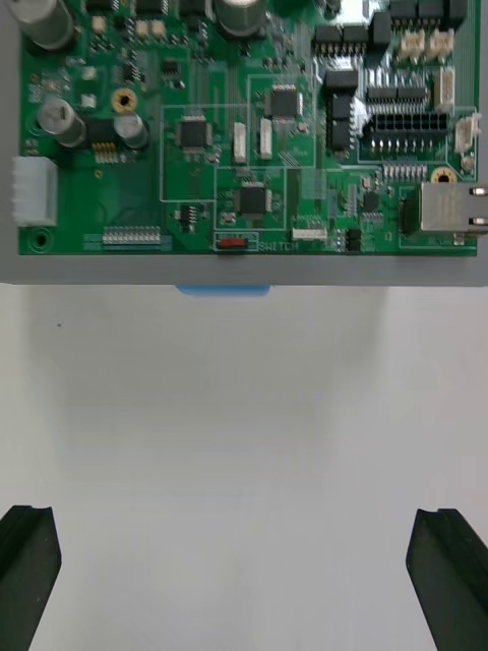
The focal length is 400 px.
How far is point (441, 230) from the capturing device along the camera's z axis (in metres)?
0.133

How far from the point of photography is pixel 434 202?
0.133 metres

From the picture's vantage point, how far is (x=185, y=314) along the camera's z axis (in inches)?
11.62

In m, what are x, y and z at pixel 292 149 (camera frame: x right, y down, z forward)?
(0.020, -0.066, 0.147)

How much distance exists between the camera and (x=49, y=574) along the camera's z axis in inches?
3.46

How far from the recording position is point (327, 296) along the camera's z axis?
0.291m

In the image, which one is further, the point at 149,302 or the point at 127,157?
the point at 149,302

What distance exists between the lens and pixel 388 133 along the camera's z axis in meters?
0.141

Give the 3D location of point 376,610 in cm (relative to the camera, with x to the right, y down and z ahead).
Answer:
(10.0, 20.6, 28.6)

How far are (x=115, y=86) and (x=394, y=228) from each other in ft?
0.385

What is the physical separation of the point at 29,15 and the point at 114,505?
11.37 inches

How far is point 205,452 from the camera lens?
0.294 m

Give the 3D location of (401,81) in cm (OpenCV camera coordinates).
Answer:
(5.9, -8.9, 14.4)

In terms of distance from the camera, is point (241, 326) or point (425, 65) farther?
point (241, 326)

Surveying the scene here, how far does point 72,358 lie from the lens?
298mm

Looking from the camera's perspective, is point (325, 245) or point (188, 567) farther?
point (188, 567)

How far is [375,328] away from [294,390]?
74 mm

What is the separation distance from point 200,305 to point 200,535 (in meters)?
0.170

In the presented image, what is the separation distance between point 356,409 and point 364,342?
0.161ft

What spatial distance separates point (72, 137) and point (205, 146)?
48 millimetres

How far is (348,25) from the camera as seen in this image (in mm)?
142
